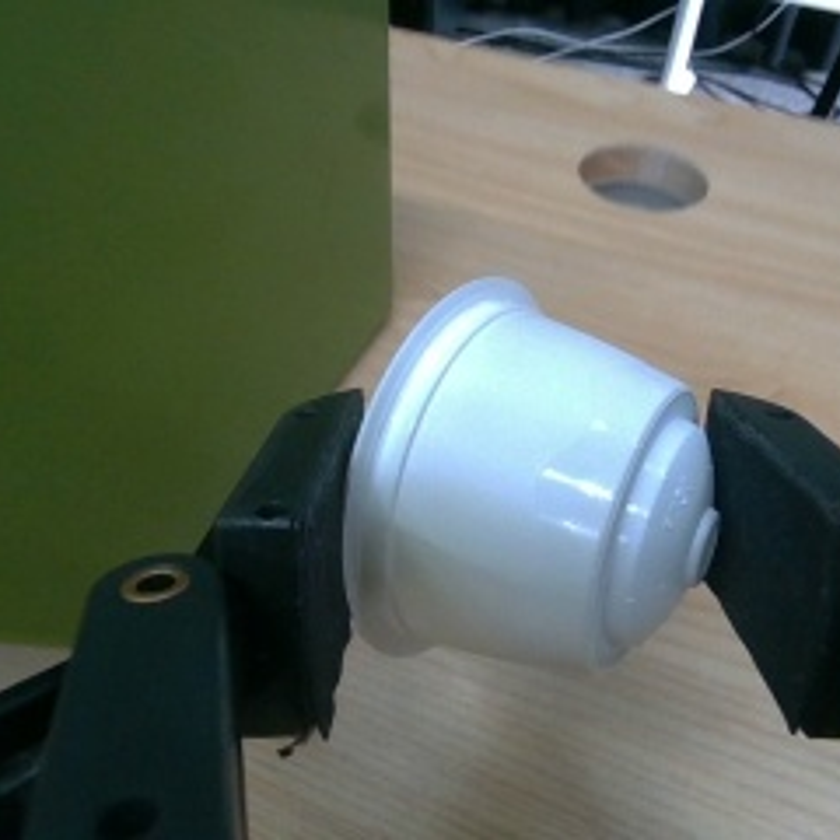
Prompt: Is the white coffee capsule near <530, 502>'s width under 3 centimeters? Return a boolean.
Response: false

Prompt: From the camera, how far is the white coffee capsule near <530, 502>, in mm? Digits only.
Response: 84

